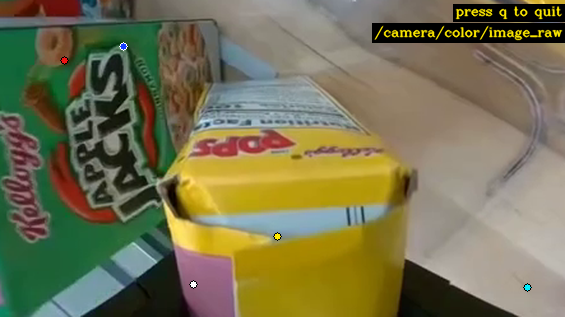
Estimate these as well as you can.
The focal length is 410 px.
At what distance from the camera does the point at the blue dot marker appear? 120 millimeters
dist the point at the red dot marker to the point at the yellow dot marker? 78 millimeters
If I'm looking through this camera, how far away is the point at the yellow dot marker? 58 millimeters
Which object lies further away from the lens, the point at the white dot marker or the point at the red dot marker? the point at the red dot marker
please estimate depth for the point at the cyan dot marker 175 millimeters
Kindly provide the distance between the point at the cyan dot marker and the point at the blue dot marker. 179 millimeters
